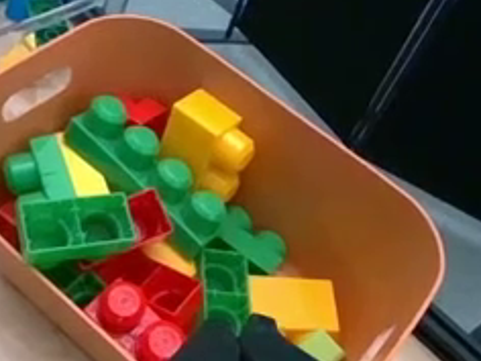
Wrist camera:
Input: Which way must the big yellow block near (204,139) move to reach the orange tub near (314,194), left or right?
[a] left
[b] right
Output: [b]
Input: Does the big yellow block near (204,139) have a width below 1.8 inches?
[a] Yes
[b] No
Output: [b]
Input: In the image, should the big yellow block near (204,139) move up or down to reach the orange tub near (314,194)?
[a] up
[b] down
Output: [b]
